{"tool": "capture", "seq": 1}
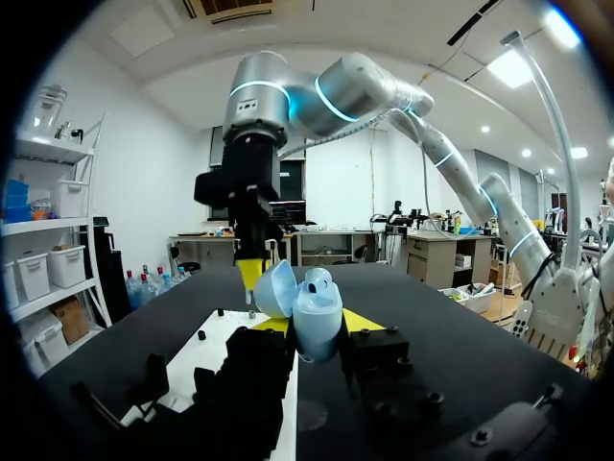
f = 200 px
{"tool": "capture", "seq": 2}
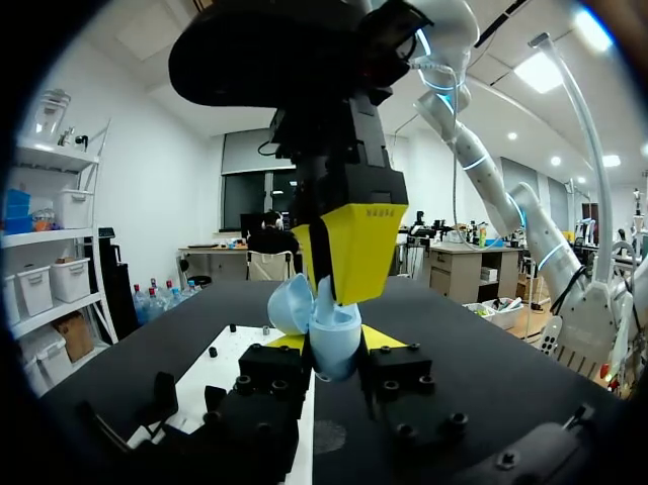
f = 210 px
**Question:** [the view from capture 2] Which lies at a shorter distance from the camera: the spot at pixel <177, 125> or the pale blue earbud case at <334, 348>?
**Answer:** The pale blue earbud case at <334, 348>.

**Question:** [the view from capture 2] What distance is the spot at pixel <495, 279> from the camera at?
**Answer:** Around 159.7 centimetres.

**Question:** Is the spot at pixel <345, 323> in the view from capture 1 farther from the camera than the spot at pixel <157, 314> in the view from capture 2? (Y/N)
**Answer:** N.

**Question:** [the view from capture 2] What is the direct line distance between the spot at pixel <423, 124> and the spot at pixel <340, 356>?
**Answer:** Around 326.8 centimetres.

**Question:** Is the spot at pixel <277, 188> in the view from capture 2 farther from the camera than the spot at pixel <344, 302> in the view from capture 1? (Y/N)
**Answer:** Y.

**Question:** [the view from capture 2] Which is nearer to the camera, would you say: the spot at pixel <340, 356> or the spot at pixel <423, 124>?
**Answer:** The spot at pixel <340, 356>.

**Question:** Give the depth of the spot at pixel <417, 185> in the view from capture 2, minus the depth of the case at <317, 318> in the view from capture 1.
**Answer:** 270.5 centimetres.

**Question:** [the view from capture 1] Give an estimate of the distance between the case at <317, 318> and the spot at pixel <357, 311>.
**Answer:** Around 28.7 centimetres.

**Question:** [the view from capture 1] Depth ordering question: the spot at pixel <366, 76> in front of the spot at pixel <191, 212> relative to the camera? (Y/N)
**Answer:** Y.

